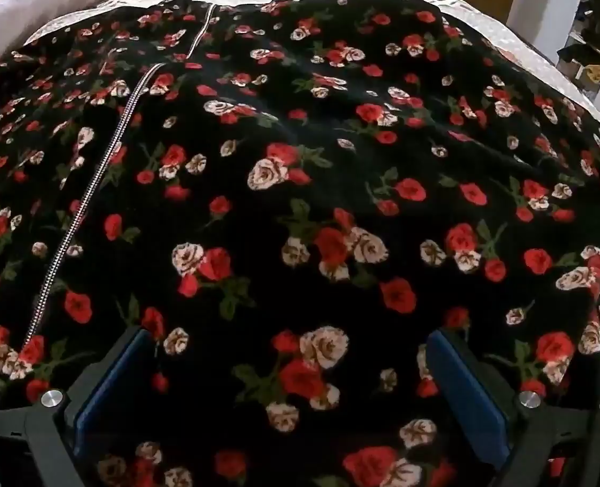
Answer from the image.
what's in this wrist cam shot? A black fabric item printed with red and cream roses and a zipper along its left side is spread out in front of a gripper with two blue-padded fingers.
Checking: how far is the zipper seen at (83, 208) from my camera right now, in mm? Roughly 136 mm from the viewpoint.
how far away is the zipper seen at (83, 208) from the point at (533, 109)
(in mm) The distance is about 281 mm.
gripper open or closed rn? Open
Length of the straight line joining the point at (315, 157) and the point at (514, 212), in mm? Close to 99 mm.
What's the camera's distance to the point at (315, 157), in mm? It's 143 mm away.
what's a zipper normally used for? Fastening two edges of fabric together
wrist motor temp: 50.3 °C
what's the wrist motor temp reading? The wrist motor is at 50.3 °C.
